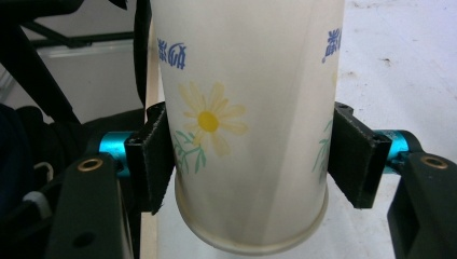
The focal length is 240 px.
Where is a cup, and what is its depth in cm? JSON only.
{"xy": [248, 108], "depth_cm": 6.8}
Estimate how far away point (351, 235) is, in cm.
16.4
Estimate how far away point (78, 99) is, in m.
1.079
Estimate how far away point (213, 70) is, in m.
0.066
